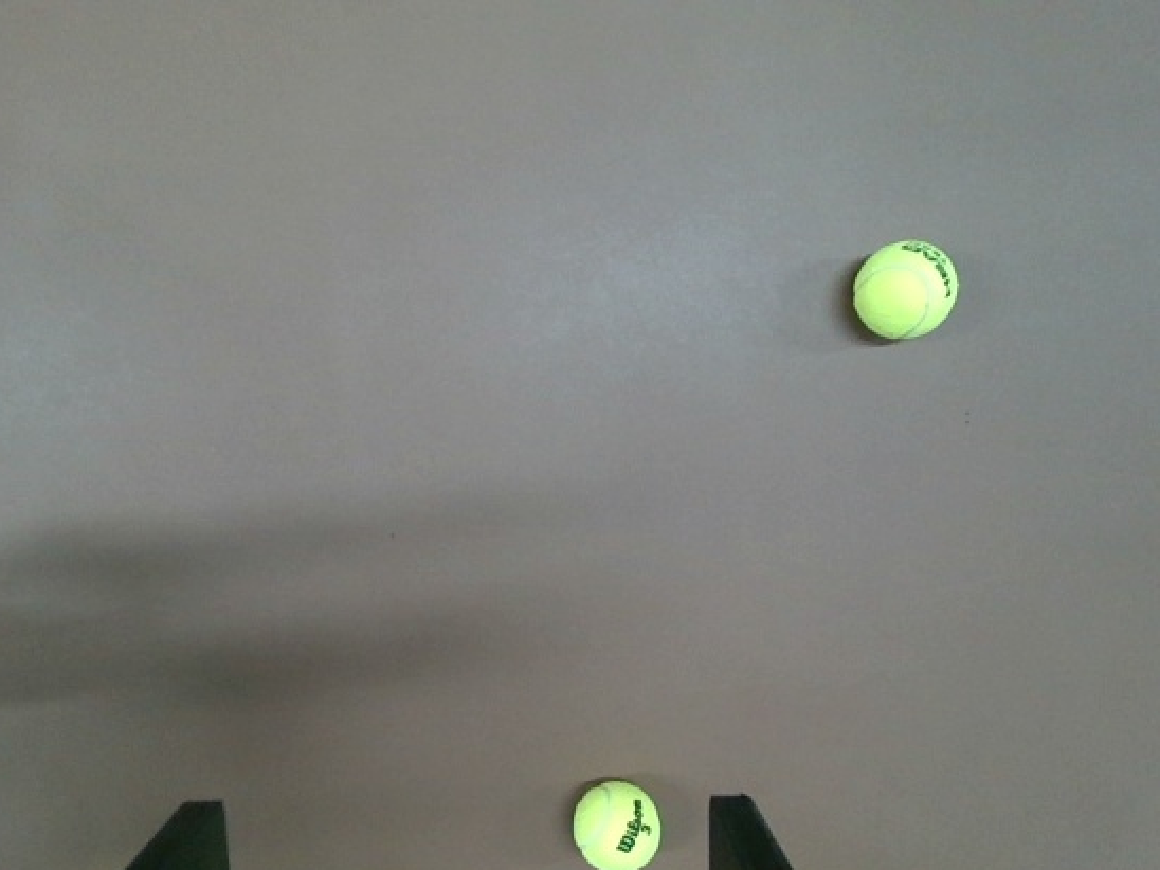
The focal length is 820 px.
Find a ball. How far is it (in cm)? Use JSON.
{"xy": [907, 286], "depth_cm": 54.8}
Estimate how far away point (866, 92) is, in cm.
57.8
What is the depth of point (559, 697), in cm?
65.9
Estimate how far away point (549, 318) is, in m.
0.610
